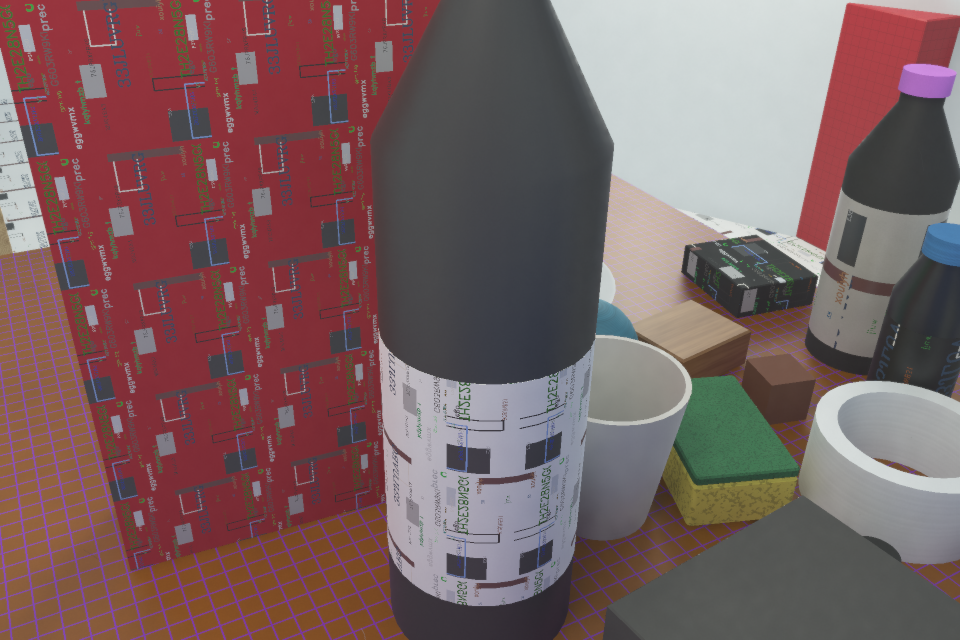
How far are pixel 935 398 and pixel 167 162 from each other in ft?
1.408

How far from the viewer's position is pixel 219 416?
1.389 ft

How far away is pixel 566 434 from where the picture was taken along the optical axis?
35.0 cm

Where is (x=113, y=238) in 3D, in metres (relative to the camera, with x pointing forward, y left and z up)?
(0.363, 0.150, 0.033)

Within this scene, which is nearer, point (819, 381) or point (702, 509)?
point (702, 509)

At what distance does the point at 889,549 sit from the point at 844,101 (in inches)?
103.92

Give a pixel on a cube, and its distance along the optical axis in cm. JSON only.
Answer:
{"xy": [779, 387], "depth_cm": 54.8}

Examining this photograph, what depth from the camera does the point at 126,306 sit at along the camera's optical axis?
37.9 centimetres

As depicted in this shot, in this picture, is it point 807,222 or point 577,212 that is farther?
point 807,222

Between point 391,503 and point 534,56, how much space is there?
0.656 feet

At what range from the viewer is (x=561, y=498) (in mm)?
367

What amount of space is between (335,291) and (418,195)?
0.136 m

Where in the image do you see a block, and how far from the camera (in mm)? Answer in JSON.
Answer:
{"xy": [696, 338], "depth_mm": 597}

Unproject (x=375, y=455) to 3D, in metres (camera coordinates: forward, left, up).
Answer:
(0.474, 0.056, -0.073)

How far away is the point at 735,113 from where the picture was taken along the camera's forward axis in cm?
301.3

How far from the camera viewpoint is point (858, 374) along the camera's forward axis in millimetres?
614

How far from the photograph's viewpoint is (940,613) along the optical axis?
37.4cm

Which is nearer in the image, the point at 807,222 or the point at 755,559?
the point at 755,559

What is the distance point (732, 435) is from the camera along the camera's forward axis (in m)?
0.494
